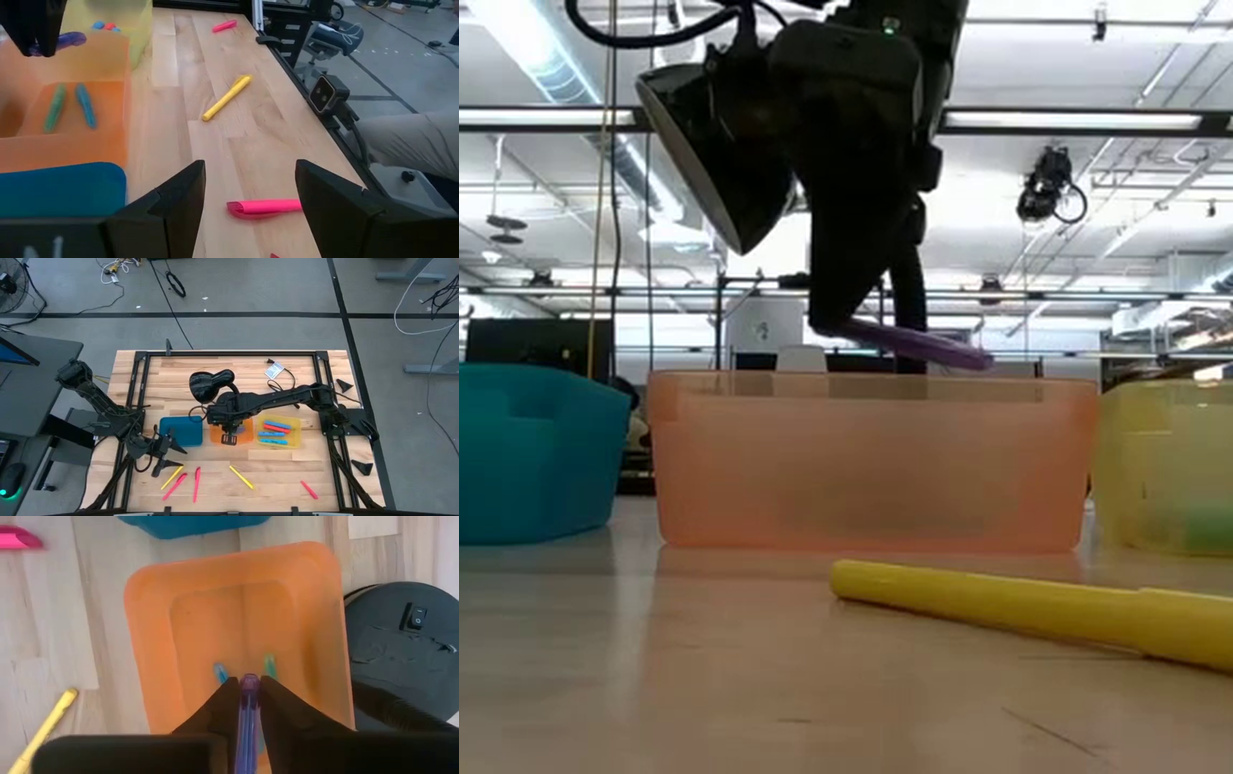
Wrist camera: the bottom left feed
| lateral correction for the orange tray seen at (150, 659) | left |
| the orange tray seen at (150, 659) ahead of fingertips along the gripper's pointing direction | 9 cm |
